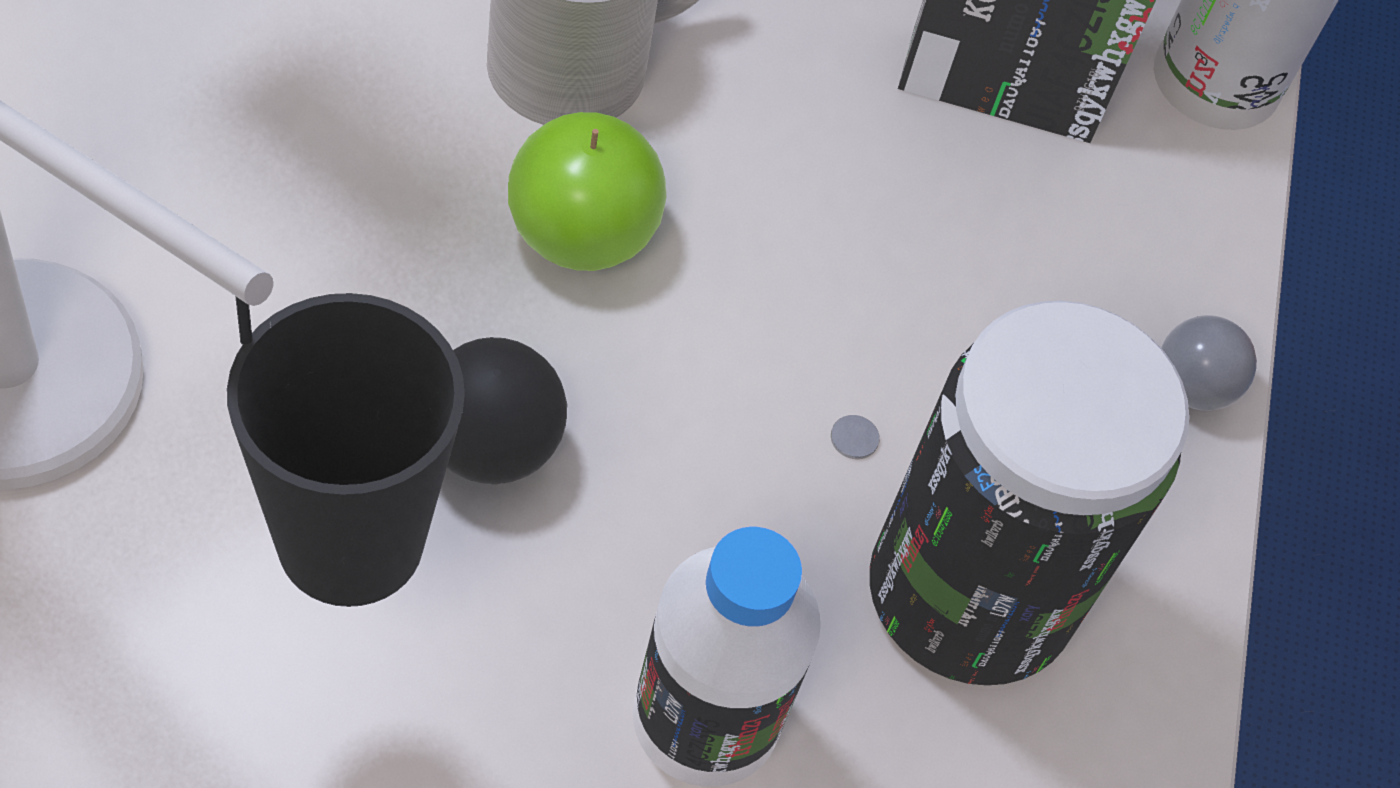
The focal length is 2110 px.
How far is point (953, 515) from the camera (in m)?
0.724
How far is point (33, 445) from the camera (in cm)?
79.8
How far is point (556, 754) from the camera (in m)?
0.775
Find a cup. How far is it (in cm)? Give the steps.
Pixel: (347, 426)
Edges: (252, 481), (462, 408)
Apparent span = sqrt((462 - 252)**2 + (481 - 408)**2) = 222 px
True span ~ 6.4 cm
Distance = focal length * true span / apparent span = 2110 * 6.4 / 222 = 60.8 cm
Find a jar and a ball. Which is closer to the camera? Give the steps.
Jar: pixel (1027, 490), depth ~ 68.9 cm
Ball: pixel (506, 411), depth ~ 78.7 cm
Compare the depths: 68.9 < 78.7
Closer: jar
